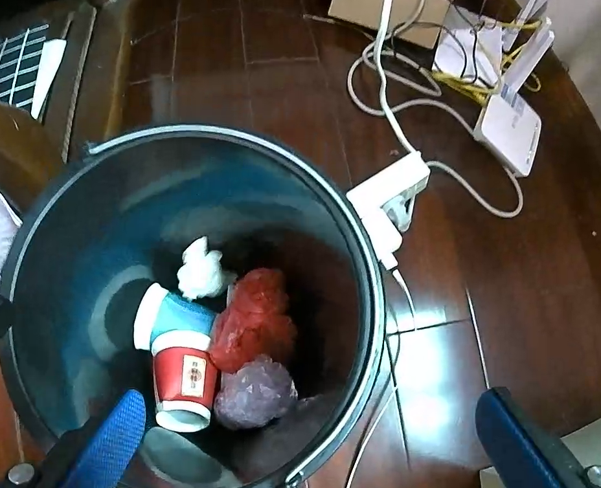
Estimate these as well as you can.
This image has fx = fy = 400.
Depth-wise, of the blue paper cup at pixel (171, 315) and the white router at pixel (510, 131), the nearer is the blue paper cup.
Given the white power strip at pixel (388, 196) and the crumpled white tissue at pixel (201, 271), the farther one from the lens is the white power strip.
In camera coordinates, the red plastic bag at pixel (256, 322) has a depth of 14.2 in.
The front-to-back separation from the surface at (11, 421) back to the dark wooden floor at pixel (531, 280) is 4.7 in.
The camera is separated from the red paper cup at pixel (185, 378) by 13.3 in.
